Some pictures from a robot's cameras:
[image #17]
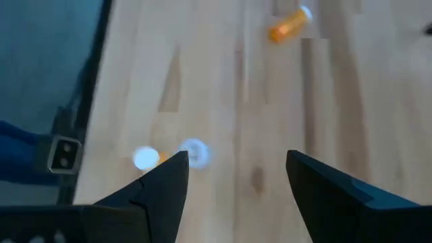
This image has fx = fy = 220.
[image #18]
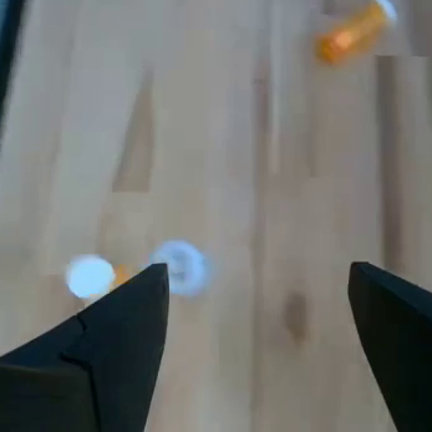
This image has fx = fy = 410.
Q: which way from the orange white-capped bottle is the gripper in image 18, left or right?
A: Left.
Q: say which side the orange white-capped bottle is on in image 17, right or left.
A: Right.
